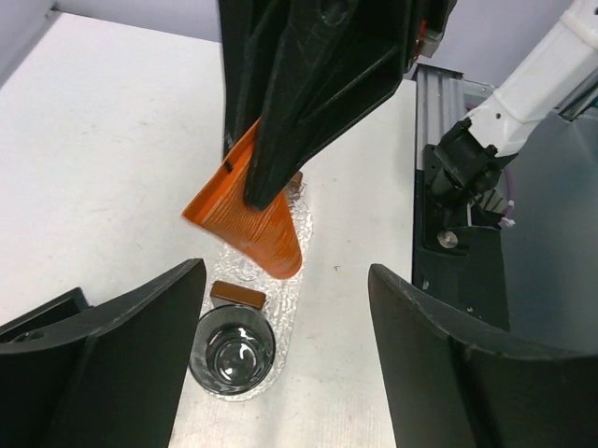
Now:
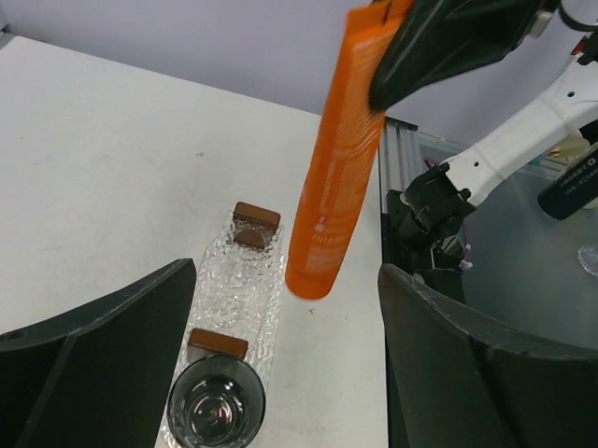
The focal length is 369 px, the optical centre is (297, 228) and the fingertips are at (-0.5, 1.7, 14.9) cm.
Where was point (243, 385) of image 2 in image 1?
[259, 333]
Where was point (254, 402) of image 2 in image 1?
[268, 348]
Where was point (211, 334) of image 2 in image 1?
[232, 286]
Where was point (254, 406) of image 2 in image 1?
[268, 351]
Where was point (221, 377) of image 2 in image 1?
[240, 325]
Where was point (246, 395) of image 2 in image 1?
[262, 341]
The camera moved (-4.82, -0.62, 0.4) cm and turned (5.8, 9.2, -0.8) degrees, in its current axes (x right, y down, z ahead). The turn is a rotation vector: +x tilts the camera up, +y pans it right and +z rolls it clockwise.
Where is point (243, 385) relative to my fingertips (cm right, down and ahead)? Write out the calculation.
Same point in image 1: (259, 333)
Lens distortion: small
Without the rotation = (259, 333) rotated by (-5.8, -9.2, 0.8) degrees = (193, 378)
Parallax in x = 193 − 243 = -50 px
Pixels from centre = 193 − 297 = -104 px
Depth = (focal length × move right − pixels from centre × move ahead) ÷ parallax = (369 × (-4.82) − (-104) × 0.4) ÷ (-50) = (-1778.58 − (-41.6)) ÷ (-50) = -1736.98 ÷ (-50) = 34.7 cm
Right of the camera ≈ -5.1 cm
Down from the camera ≈ 15.0 cm
From the fingertips = (right, down, depth) − fingertips = (-5.1, 15.0, 34.7) − (-0.5, 1.7, 14.9) = (-4.6, 13.3, 19.8) cm
Between the fingers? no
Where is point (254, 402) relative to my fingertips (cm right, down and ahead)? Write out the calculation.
Same point in image 1: (268, 348)
Lens distortion: small
Without the rotation = (268, 348) rotated by (-5.8, -9.2, 0.8) degrees = (203, 394)
Parallax in x = 203 − 254 = -51 px
Pixels from centre = 203 − 297 = -94 px
Depth = (focal length × move right − pixels from centre × move ahead) ÷ parallax = (369 × (-4.82) − (-94) × 0.4) ÷ (-51) = (-1778.58 − (-37.6)) ÷ (-51) = -1740.98 ÷ (-51) = 34.1 cm
Right of the camera ≈ -4.0 cm
Down from the camera ≈ 16.3 cm
From the fingertips = (right, down, depth) − fingertips = (-4.0, 16.3, 34.1) − (-0.5, 1.7, 14.9) = (-3.5, 14.6, 19.2) cm
Between the fingers? no
